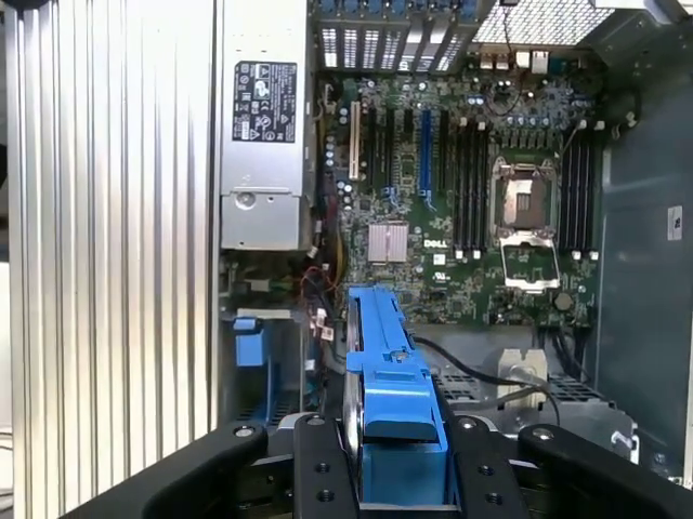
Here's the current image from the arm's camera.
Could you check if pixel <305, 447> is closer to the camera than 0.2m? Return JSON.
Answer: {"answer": true}
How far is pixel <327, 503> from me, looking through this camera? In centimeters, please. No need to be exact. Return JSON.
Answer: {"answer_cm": 7}
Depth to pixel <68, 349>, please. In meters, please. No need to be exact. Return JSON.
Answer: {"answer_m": 0.51}
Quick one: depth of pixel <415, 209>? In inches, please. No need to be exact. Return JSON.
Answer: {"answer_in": 19}
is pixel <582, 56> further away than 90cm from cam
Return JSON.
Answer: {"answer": false}
